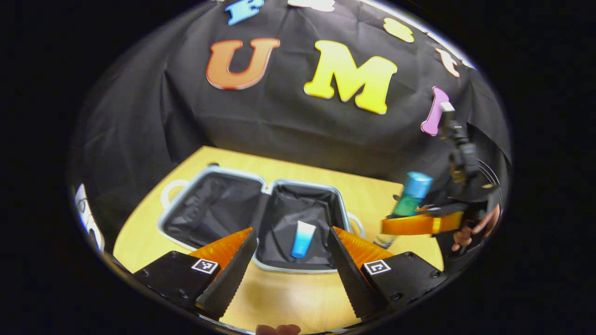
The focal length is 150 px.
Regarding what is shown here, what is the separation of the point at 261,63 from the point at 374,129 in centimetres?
54.6

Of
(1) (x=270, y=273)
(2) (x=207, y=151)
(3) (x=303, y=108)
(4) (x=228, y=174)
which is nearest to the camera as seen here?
(1) (x=270, y=273)

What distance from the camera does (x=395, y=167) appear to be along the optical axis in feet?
2.101

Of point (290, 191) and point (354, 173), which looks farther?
point (354, 173)

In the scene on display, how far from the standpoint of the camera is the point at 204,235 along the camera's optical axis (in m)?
0.245

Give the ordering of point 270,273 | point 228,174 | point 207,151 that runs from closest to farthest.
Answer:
point 270,273 → point 228,174 → point 207,151

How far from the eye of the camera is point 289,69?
43.0 centimetres

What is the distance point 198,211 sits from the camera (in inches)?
11.66

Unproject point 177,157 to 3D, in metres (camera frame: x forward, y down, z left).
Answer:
(0.623, -0.079, 0.672)

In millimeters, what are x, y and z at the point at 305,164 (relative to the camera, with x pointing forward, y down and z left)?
(671, -23, -38)

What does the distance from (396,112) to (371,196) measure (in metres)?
0.426

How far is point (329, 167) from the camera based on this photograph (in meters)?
0.673

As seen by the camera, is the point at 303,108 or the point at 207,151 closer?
the point at 303,108

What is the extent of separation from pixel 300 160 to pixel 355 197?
300mm

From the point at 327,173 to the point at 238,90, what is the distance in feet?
1.832

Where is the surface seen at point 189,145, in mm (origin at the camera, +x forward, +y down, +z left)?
(617, -141, 568)

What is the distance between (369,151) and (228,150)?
0.649 meters

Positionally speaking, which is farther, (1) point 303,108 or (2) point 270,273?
(1) point 303,108

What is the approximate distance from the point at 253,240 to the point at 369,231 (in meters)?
0.421

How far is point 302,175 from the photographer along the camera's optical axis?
612 millimetres

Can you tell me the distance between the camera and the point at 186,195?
30.7 centimetres

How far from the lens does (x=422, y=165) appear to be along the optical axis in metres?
0.615

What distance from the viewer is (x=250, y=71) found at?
43.4 centimetres
